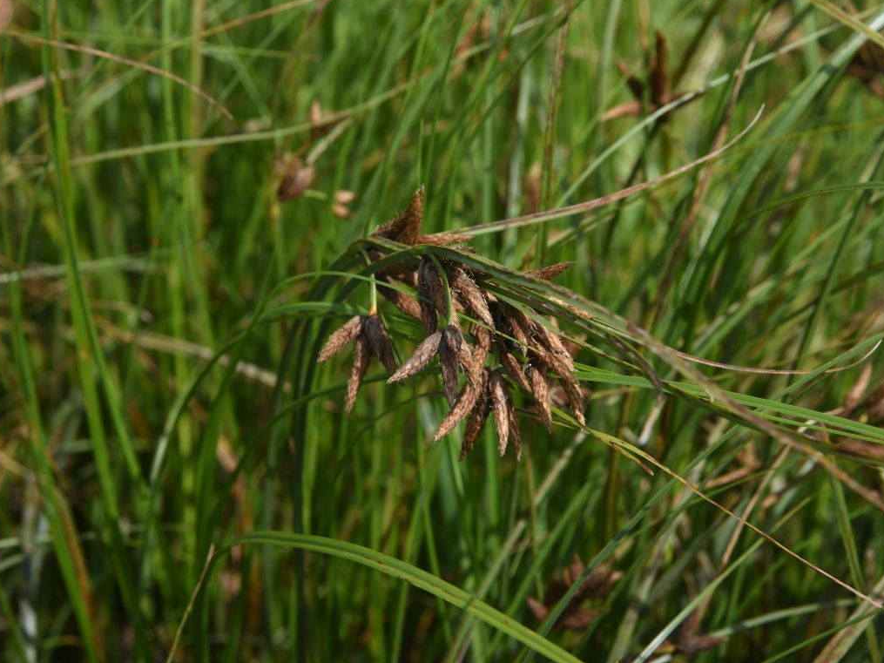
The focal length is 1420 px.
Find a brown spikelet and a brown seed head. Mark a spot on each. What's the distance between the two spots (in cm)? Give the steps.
Brown spikelet: pixel (501, 409), depth ≈ 26.9 cm
Brown seed head: pixel (357, 373), depth ≈ 28.4 cm
Offset in the image plane ≈ 2.9 cm
Depth offset = 28.4 − 26.9 = 1.5 cm
Total distance = √(offset in the image plane² + depth offset²) = √(2.9² + 1.5²) = 3.3 cm
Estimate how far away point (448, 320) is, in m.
0.265
